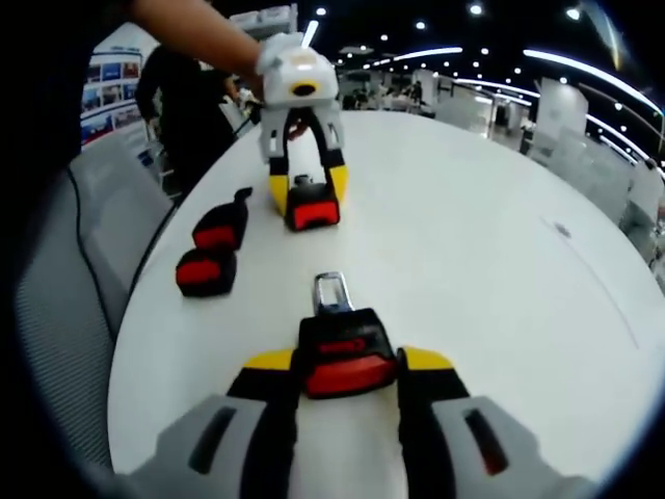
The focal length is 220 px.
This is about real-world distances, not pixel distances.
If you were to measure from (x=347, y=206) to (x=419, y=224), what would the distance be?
0.287 ft

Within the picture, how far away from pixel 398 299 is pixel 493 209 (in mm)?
234

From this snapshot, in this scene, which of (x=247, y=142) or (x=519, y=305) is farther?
(x=247, y=142)

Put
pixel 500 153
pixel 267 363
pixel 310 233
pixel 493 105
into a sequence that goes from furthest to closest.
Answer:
1. pixel 493 105
2. pixel 500 153
3. pixel 310 233
4. pixel 267 363

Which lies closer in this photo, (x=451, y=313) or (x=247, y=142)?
(x=451, y=313)

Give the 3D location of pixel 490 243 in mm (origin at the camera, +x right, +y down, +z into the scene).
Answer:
(168, -13, 203)

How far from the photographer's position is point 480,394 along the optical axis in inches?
3.74

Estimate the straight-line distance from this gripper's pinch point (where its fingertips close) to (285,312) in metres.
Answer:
0.054

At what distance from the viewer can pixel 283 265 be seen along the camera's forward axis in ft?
0.612

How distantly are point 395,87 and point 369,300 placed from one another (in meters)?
5.989

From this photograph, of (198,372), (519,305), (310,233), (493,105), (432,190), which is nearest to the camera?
(198,372)

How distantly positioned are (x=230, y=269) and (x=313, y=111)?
0.617ft

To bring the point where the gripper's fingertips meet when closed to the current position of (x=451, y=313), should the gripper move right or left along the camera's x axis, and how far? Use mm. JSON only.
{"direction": "right", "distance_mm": 79}

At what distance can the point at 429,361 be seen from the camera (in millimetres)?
84

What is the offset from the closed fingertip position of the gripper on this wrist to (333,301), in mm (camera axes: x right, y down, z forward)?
(-9, -29, 28)

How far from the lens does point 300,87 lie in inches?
6.25

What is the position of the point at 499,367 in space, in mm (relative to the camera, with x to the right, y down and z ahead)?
(109, 76, 105)

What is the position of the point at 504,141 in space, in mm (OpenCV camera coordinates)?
(3836, -2641, 3514)

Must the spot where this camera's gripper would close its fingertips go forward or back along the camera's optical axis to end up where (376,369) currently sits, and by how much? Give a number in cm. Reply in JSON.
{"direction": "back", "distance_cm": 2.9}

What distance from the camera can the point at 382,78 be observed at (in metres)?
4.160

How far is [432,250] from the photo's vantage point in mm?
198

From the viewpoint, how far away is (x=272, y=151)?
21.2cm

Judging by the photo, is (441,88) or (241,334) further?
(441,88)

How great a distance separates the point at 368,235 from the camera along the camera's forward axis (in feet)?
0.708

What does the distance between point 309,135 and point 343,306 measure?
0.648 m

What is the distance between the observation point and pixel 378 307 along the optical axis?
5.99 inches

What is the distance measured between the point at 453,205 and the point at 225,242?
0.279 meters
